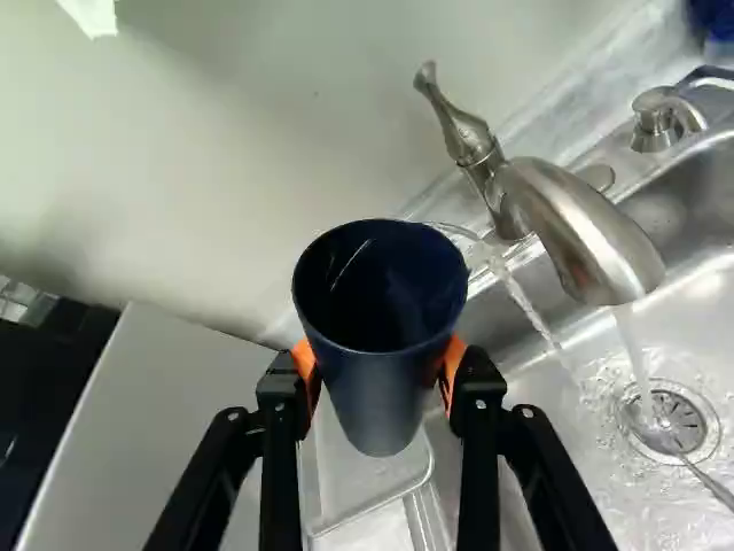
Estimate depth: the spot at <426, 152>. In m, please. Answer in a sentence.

The spot at <426, 152> lies at roughly 0.406m from the camera.

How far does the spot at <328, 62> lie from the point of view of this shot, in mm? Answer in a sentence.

The z-distance from the camera to the spot at <328, 62> is 310mm.

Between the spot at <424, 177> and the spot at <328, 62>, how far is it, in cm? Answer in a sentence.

The straight-line distance between the spot at <328, 62> and the spot at <424, 177> is 19.8cm.

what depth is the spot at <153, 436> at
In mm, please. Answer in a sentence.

The z-distance from the camera to the spot at <153, 436> is 320mm.

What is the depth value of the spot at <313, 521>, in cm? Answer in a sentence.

In this image, the depth of the spot at <313, 521> is roughly 38.6cm.

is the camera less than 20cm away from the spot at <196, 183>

No

